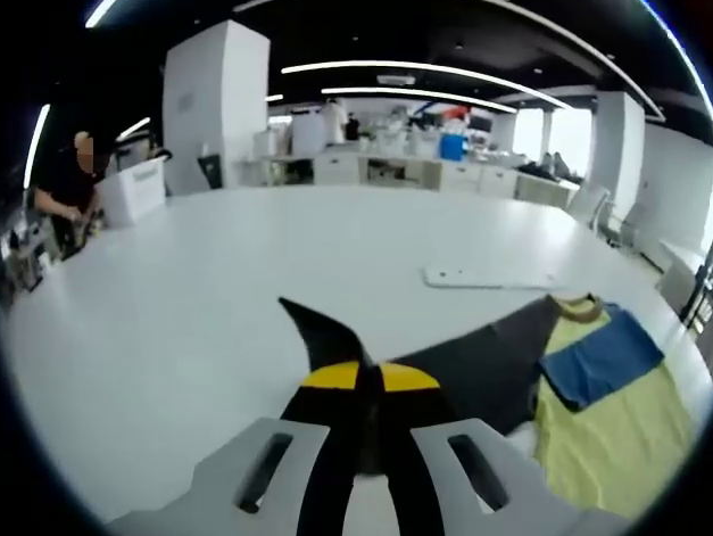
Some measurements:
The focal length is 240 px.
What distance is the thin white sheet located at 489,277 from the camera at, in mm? 358 mm.
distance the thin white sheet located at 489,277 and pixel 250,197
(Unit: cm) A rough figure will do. 80 cm.
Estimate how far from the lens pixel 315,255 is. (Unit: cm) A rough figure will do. 42 cm.
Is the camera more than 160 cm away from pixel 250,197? No.
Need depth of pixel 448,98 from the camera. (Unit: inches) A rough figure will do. 208 in.
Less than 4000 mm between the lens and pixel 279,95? No.
